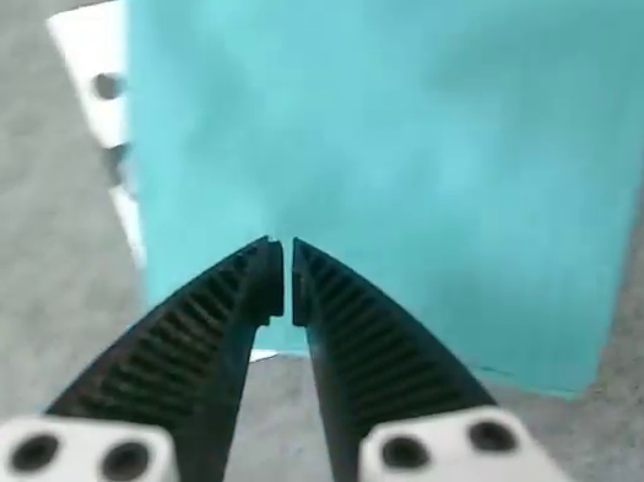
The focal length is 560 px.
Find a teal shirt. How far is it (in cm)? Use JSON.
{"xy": [398, 128], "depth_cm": 18.2}
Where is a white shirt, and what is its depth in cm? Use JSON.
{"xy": [92, 96], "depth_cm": 19.9}
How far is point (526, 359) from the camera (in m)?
0.181
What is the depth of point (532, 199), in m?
0.179
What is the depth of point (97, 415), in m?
0.080
